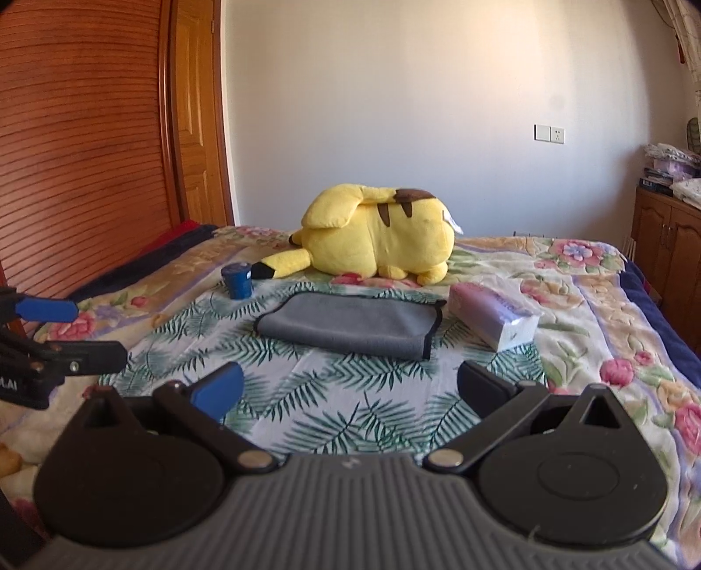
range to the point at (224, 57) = 1.62 metres
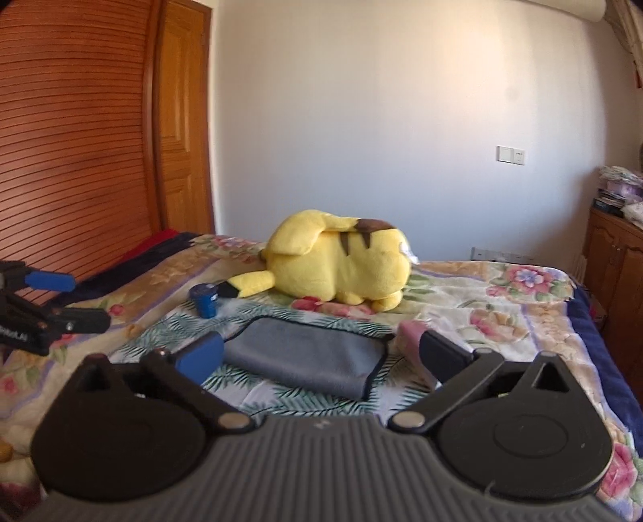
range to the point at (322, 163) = 1.74 metres
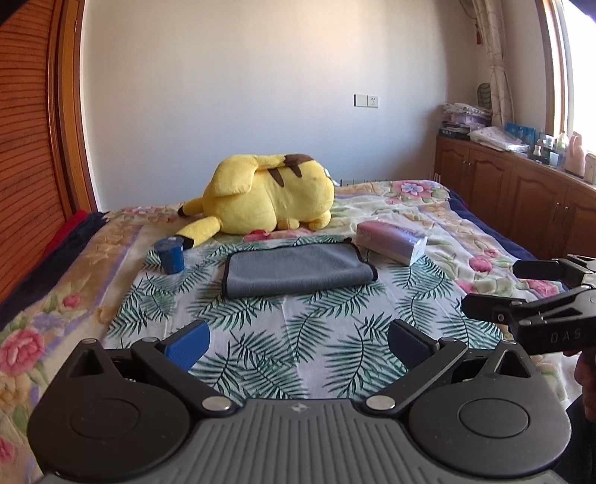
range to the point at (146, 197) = 1.68 metres
